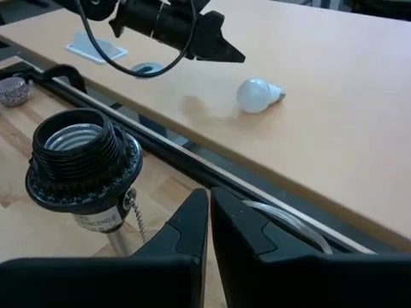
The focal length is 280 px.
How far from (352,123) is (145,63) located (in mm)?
439

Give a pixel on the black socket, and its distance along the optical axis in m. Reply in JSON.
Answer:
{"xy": [86, 160], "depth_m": 0.113}

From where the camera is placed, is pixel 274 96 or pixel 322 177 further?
pixel 274 96

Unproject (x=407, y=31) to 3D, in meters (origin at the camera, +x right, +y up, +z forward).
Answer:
(0.522, 0.319, 0.747)

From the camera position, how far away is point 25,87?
1.760 ft

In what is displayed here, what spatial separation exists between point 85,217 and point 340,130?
0.43 meters

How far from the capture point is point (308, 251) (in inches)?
2.43

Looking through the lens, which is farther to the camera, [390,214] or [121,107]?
[121,107]

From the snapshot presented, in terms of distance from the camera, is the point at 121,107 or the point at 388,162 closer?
the point at 388,162

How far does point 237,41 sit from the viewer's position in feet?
2.36

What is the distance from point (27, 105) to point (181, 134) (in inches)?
12.85

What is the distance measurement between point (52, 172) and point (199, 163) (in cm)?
29.1

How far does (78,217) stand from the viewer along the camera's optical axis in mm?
134

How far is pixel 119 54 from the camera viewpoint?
0.67m

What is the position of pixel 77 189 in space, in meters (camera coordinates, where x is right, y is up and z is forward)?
(-0.054, -0.015, 0.114)

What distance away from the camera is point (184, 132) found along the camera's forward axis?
466 mm

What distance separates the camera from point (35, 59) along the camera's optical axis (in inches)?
28.42

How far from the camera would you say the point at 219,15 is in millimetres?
390
